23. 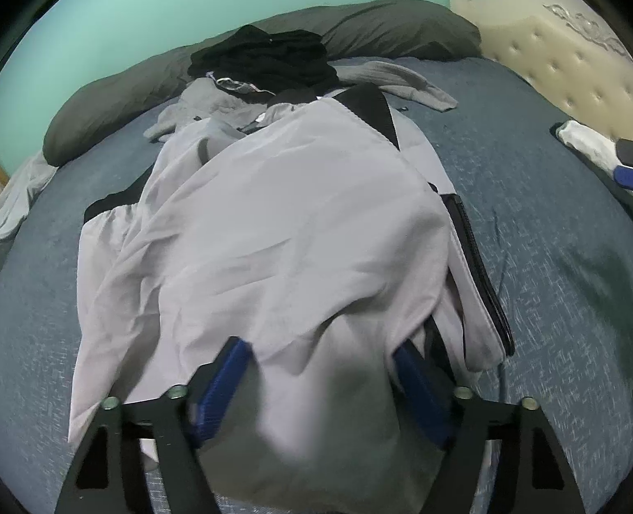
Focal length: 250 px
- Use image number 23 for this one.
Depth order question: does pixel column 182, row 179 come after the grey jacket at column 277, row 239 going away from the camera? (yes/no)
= Yes.
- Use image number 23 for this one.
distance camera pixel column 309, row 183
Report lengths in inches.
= 4.9
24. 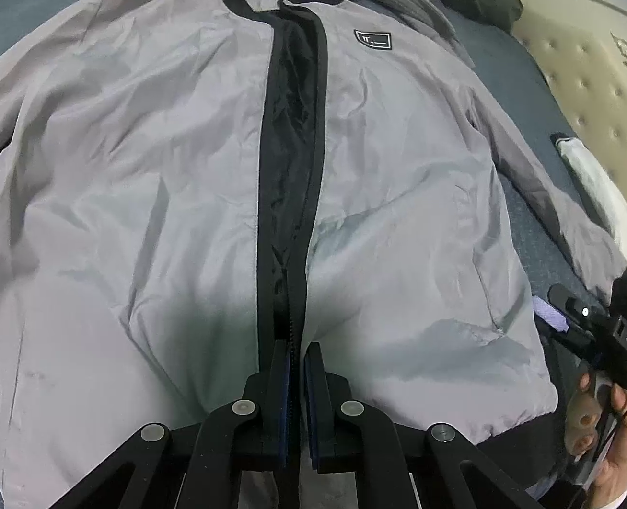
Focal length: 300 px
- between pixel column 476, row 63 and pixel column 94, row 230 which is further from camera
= pixel column 476, row 63
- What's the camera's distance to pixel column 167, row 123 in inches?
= 6.4
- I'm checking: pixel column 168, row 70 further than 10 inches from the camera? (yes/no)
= No.
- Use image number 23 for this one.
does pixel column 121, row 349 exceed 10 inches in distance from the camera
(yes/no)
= No.
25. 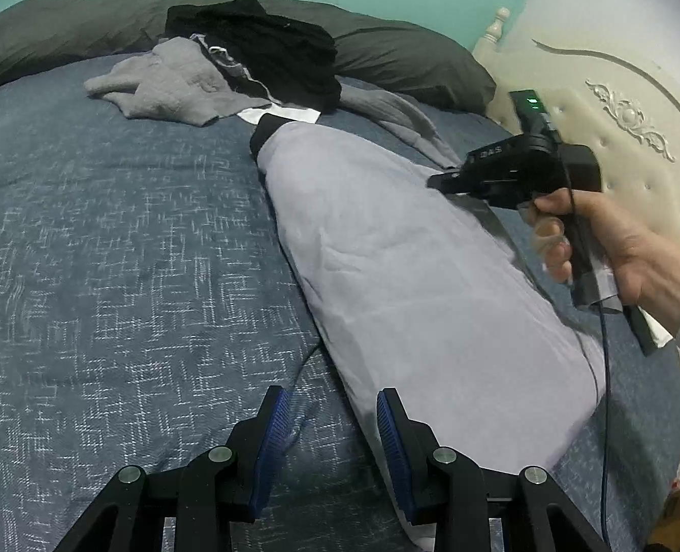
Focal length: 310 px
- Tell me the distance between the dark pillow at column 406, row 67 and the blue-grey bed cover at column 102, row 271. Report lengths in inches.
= 34.7
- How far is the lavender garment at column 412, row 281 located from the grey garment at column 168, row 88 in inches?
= 13.5
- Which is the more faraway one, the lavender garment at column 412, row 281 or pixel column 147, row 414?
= lavender garment at column 412, row 281
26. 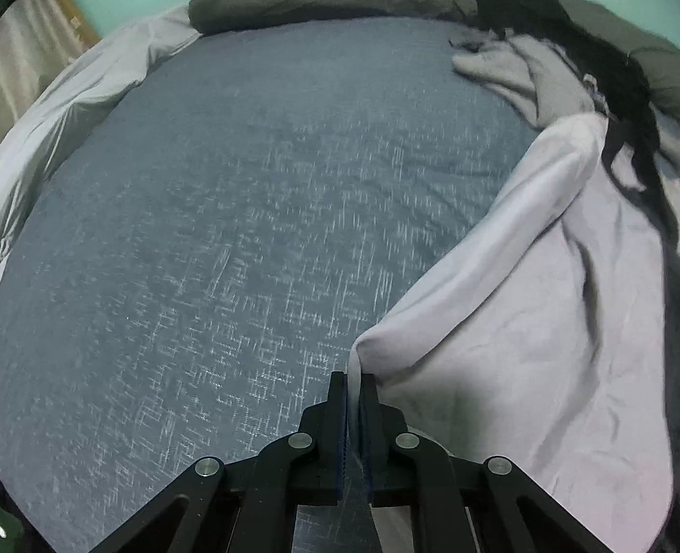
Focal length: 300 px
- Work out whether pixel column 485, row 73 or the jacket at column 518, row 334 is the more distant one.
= pixel column 485, row 73
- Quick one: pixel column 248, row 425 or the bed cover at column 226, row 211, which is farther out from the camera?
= bed cover at column 226, row 211
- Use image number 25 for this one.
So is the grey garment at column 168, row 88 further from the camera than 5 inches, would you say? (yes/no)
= Yes.
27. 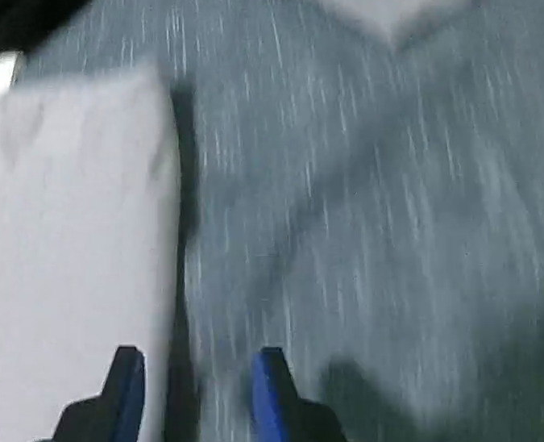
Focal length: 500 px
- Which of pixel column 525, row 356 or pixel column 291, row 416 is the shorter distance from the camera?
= pixel column 291, row 416
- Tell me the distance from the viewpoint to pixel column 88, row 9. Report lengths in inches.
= 11.2
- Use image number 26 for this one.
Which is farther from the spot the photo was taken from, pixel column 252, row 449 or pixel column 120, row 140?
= pixel column 120, row 140
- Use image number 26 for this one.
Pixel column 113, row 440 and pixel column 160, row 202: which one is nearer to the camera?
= pixel column 113, row 440
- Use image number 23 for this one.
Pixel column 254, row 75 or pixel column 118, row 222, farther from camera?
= pixel column 254, row 75
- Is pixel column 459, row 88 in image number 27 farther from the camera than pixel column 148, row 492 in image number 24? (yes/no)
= Yes.
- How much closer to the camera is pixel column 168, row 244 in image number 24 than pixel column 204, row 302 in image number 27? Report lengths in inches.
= 1.0
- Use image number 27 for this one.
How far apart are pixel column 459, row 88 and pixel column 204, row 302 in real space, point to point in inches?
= 4.8
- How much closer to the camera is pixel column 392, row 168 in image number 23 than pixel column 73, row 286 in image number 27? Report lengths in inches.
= 1.6
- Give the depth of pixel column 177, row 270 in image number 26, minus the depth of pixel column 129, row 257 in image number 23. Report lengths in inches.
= 3.8
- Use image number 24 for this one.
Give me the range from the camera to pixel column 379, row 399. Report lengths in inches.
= 5.4
